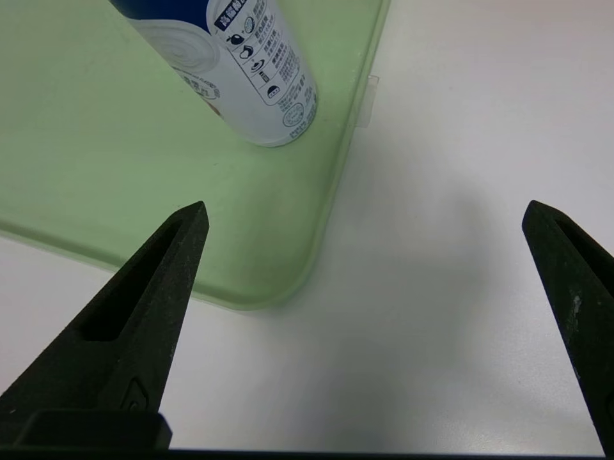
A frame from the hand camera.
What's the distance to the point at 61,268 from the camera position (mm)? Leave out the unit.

249

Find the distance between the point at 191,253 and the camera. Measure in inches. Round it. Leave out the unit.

4

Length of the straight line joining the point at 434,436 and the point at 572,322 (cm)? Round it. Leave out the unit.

12

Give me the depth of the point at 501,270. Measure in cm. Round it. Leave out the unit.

19

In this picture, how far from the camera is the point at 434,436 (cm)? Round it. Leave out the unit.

18

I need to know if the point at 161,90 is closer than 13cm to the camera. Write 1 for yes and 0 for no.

0

